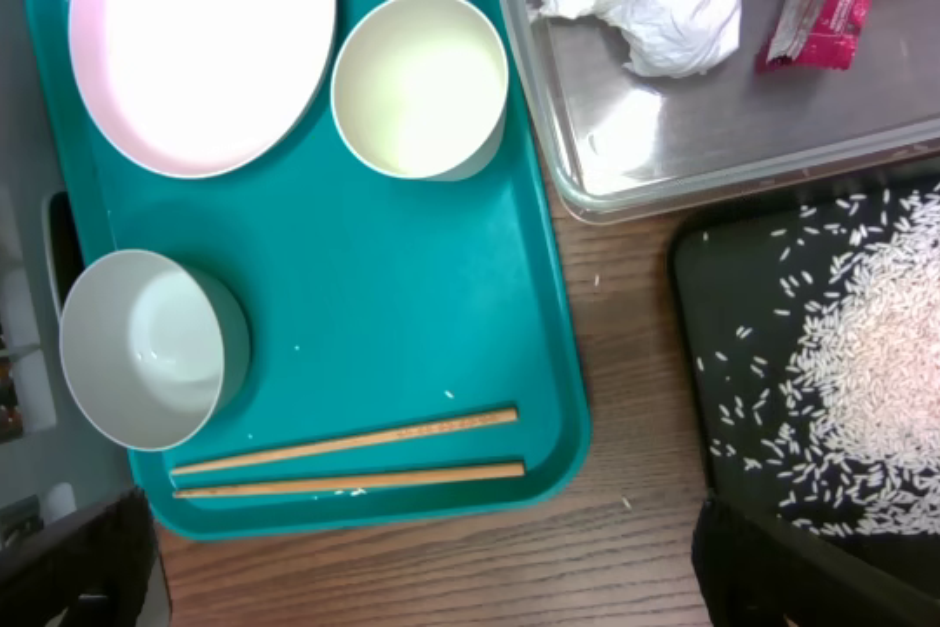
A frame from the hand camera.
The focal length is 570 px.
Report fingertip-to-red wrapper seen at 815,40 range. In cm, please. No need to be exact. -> 25
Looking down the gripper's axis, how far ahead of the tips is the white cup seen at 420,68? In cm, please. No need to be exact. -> 19
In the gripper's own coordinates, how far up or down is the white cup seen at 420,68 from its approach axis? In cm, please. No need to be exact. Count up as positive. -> 7
